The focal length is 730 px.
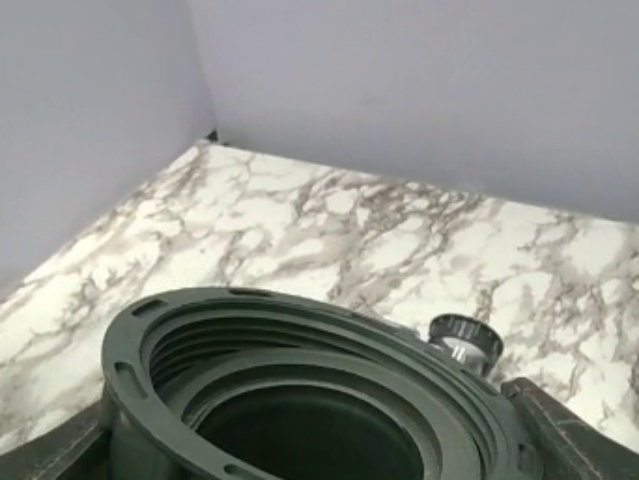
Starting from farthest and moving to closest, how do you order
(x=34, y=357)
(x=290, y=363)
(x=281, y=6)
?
(x=281, y=6) > (x=34, y=357) > (x=290, y=363)

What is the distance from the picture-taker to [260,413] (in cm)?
12.8

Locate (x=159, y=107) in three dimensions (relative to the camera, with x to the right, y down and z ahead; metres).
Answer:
(-0.214, -0.177, 1.023)

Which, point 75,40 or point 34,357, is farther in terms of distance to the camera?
point 75,40

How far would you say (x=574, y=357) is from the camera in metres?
0.661

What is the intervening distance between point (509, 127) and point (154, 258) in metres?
0.451

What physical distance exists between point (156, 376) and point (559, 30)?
78.2 cm

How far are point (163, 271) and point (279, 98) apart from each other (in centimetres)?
33.6

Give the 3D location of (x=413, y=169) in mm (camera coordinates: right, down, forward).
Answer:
(128, -94, 991)

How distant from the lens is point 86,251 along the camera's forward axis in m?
0.893

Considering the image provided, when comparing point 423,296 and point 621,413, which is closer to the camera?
point 621,413

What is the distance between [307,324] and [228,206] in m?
0.812

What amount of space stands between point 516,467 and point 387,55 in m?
0.863

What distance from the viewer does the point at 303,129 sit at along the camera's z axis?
1.054 metres

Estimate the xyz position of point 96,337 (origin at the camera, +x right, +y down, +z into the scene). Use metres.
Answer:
(-0.228, 0.101, 0.759)

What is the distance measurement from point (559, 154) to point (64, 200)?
0.597m

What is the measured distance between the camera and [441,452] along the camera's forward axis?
11.3 centimetres

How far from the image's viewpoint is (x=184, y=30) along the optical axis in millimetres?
1034

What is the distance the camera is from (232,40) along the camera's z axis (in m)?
1.035

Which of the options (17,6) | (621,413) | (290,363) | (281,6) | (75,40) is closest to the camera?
(290,363)

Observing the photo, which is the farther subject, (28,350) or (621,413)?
(28,350)

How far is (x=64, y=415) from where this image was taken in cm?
67.2

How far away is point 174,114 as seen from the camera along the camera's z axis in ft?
3.455
